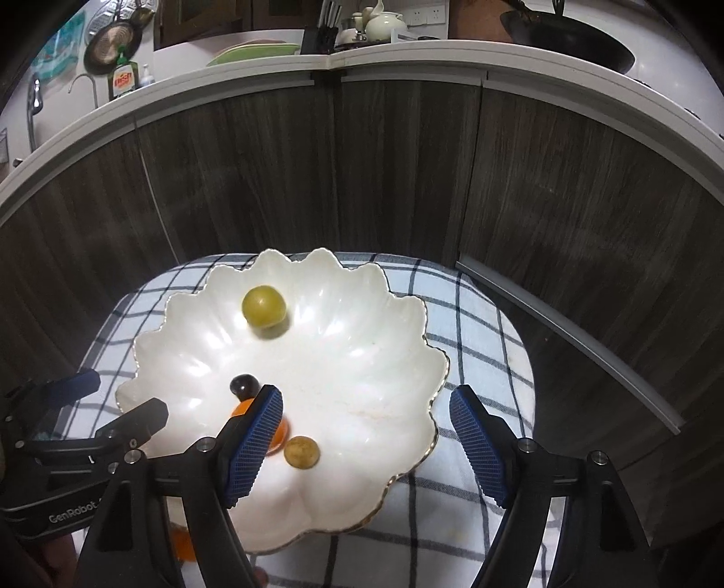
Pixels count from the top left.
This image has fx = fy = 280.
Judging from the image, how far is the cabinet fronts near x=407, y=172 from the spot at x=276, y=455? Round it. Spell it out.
fifty-one centimetres

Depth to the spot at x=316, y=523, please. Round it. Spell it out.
thirteen centimetres

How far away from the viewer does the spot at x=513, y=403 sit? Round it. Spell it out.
twenty-three centimetres

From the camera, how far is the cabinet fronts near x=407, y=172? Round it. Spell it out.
forty-nine centimetres

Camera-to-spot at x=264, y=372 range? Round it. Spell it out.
twenty-six centimetres

